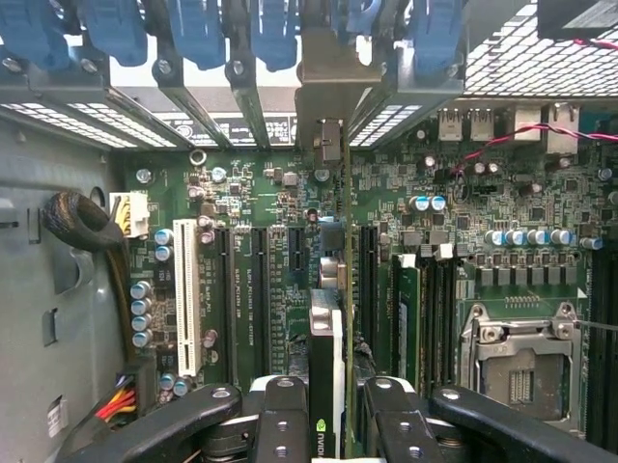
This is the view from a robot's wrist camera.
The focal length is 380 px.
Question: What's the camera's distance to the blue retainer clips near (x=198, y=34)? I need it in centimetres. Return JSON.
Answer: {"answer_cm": 9.3}

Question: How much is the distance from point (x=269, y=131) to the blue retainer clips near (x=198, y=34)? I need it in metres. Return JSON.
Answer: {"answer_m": 0.124}

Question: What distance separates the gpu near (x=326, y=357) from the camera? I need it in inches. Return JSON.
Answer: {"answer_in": 4.8}

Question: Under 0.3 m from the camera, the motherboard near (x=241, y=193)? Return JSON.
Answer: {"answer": true}

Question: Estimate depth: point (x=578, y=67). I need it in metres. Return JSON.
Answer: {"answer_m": 0.145}

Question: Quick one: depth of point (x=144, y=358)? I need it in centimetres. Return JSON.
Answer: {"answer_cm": 21.2}

